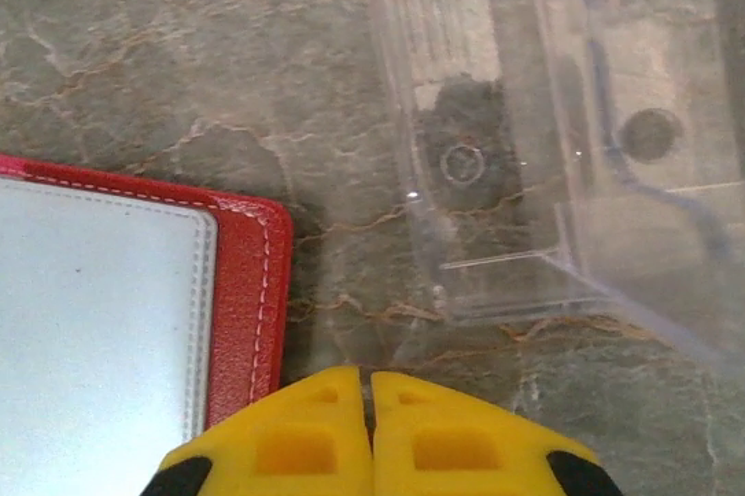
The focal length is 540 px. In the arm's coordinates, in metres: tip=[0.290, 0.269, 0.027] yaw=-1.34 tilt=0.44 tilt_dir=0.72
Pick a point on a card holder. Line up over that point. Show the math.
Card holder: at (107, 318)
Going straight down, the gripper lands at: (385, 371)
Gap right in the picture ~ -0.053 m
Gap up in the picture ~ 0.010 m
Picture right, in the arm's axes = (cos(yaw), sin(yaw)) = (cos(-1.34), sin(-1.34)) = (0.229, -0.973)
Picture up, in the arm's axes = (-sin(yaw), cos(yaw)) = (0.973, 0.229)
Move = gap right * picture right + gap up * picture up = -0.053 * (0.229, -0.973) + 0.010 * (0.973, 0.229) = (-0.002, 0.054) m
Target = tip + move = (0.290, 0.269) + (-0.002, 0.054) = (0.288, 0.323) m
Distance to move = sqrt((-0.002)**2 + 0.054**2) = 0.054 m
Lined up already (within 0.02 m)? 0.054 >= 0.02, so no
